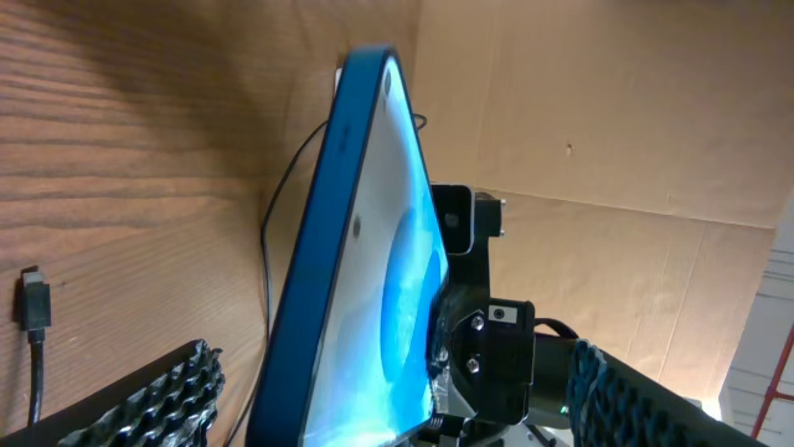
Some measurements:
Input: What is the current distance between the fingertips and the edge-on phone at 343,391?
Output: It measures 2.8 cm.
